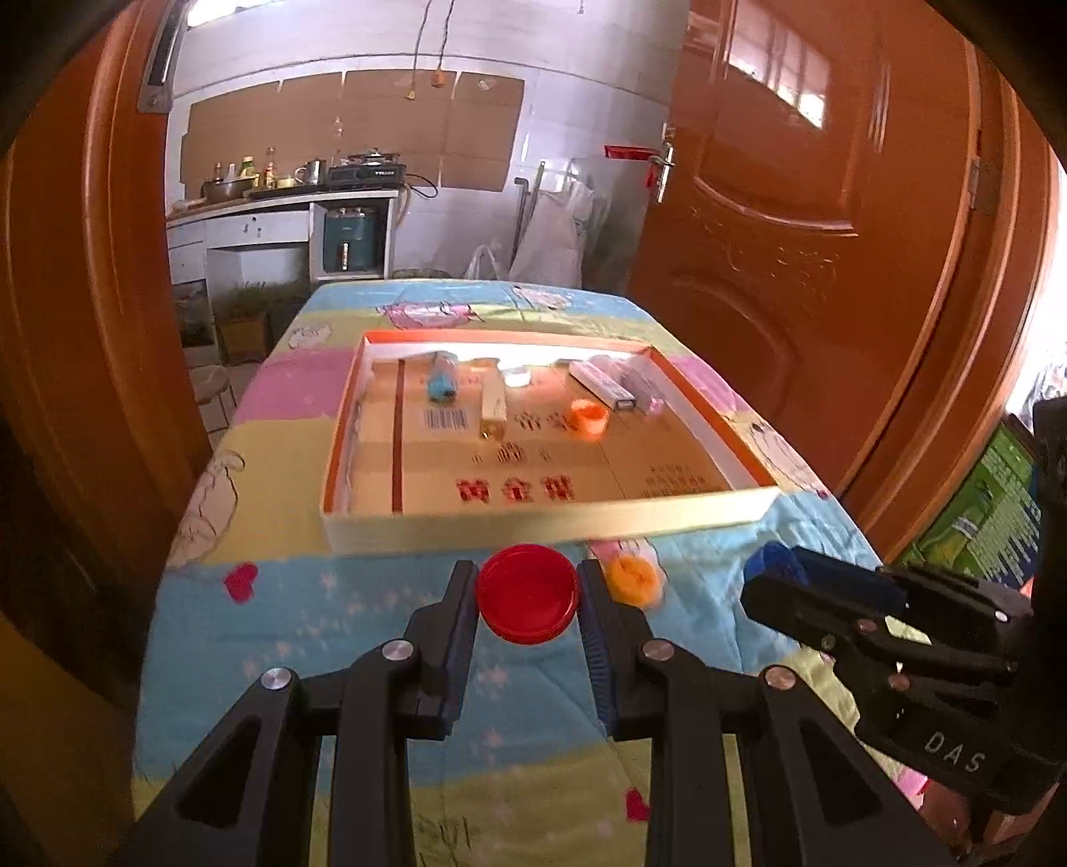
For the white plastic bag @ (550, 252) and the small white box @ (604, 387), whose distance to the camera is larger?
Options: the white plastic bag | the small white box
the white plastic bag
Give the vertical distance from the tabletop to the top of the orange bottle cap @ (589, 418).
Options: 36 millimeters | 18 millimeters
18 millimeters
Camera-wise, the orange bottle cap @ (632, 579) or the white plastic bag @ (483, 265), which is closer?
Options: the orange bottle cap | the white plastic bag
the orange bottle cap
